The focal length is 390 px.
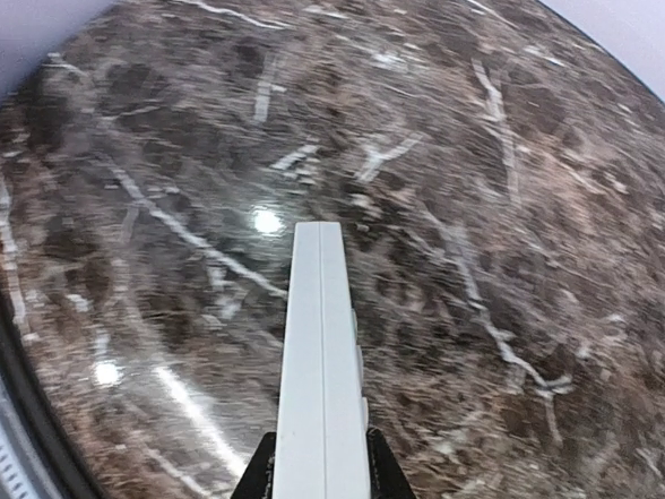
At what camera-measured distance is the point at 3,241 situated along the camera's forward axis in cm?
32.6

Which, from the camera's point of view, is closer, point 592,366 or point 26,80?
point 592,366

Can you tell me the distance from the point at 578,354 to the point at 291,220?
26.1 cm

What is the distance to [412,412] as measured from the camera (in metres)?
0.261

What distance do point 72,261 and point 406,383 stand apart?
317 mm

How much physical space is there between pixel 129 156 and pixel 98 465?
0.293m

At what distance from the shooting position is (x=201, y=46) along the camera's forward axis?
381 mm

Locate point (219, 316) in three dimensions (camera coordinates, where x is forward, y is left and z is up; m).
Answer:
(0.290, 0.088, -0.052)

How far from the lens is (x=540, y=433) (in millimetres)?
247

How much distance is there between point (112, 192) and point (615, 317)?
47.4cm

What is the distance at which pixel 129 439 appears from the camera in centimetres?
26.3

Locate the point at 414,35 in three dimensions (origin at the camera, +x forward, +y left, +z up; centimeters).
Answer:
(36.6, -8.9, 22.8)

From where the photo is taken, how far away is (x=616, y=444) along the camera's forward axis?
0.236 m

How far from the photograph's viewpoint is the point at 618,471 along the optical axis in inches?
9.01

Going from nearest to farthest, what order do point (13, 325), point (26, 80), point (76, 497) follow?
point (76, 497) < point (13, 325) < point (26, 80)

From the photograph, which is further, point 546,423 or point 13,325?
point 13,325

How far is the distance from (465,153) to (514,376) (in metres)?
0.190

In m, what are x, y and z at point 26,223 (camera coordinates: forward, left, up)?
(0.330, 0.333, 0.029)

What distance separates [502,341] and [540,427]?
77mm

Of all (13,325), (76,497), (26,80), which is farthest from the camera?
(26,80)

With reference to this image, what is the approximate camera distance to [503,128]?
325mm

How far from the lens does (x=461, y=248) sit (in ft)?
0.968

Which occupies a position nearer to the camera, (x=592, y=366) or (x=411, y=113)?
(x=592, y=366)
